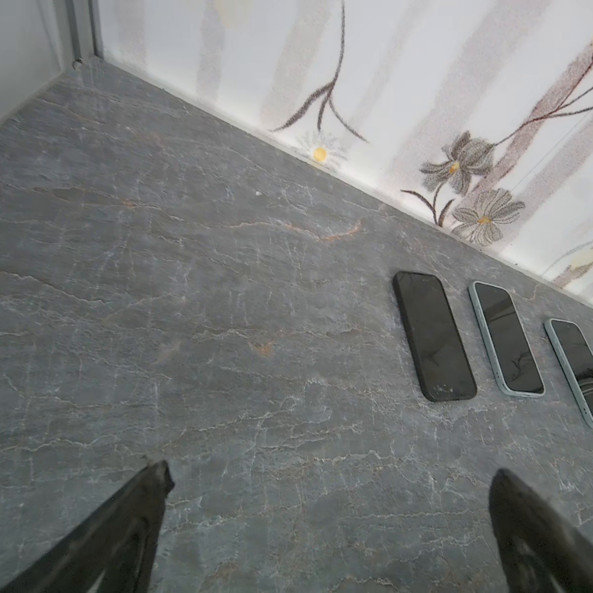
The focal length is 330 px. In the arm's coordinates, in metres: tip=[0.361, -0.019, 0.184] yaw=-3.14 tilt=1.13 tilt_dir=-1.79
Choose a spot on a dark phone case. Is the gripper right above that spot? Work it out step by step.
Dark phone case: at (401, 303)
Where the gripper would land: (216, 518)
Error right in the picture ≈ 0.174 m
Error up in the picture ≈ 0.203 m
Picture right, in the arm's axes = (cos(yaw), sin(yaw)) = (cos(-3.14), sin(-3.14)) = (-1.000, -0.002)
Picture up, in the arm's axes = (-sin(yaw), cos(yaw)) = (0.002, -1.000)
Move = error right × picture right + error up × picture up = 0.174 × (-1.000, -0.002) + 0.203 × (0.002, -1.000) = (-0.174, -0.203) m
Target = tip + move = (0.361, -0.019) + (-0.174, -0.203) = (0.187, -0.222) m
Length of the move = √((-0.174)² + (-0.203)²) = 0.267 m
Lined up (within 0.02 m)? 0.267 ≥ 0.02, so no
